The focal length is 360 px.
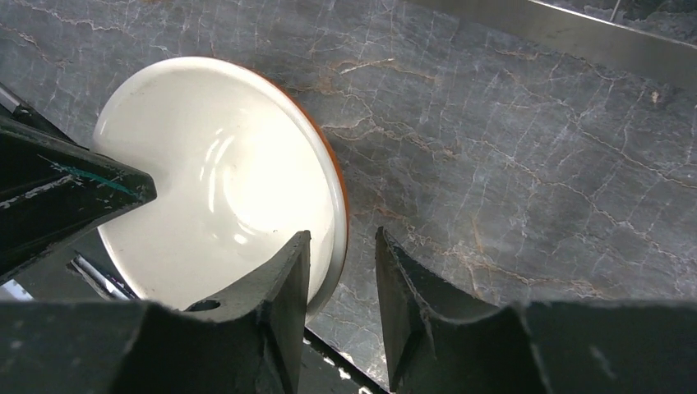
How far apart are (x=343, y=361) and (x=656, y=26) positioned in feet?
0.85

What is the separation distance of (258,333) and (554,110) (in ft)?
0.66

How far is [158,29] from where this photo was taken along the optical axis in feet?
0.81

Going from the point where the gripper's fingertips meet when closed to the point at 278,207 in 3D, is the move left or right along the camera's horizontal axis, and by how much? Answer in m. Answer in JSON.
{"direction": "left", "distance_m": 0.033}

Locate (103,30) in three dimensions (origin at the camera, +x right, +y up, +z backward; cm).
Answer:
(-17.8, 12.3, -25.7)

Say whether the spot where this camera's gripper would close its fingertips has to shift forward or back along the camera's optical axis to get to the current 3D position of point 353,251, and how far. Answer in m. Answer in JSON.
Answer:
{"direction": "forward", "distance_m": 0.073}

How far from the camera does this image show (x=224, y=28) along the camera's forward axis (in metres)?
0.24

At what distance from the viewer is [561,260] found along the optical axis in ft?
0.65

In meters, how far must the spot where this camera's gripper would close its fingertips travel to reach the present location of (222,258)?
0.07

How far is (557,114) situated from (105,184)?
0.23 meters

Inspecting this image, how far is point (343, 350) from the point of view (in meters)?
0.23

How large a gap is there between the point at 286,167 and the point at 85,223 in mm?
87

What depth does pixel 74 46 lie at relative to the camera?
0.26 metres

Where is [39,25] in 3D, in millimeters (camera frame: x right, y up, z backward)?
(-235, 132, -269)

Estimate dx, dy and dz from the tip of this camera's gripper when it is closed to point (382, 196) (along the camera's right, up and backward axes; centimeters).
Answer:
(2.3, 1.8, -6.8)

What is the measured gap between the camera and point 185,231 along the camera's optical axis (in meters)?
0.18

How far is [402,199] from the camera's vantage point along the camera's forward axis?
0.21 m

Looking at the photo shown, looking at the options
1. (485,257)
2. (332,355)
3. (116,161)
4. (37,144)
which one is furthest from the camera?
(332,355)

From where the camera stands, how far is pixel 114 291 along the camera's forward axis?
25.4cm

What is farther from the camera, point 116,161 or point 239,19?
point 239,19

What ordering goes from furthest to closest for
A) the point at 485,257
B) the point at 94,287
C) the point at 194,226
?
the point at 94,287 → the point at 485,257 → the point at 194,226

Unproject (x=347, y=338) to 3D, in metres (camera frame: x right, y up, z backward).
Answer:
(0.000, -0.089, -0.224)

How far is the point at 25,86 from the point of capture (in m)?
0.27

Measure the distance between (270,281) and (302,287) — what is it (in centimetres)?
2.7

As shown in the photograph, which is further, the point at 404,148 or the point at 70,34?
the point at 70,34

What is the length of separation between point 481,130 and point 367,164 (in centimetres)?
6.9

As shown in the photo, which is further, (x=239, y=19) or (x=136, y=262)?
(x=239, y=19)
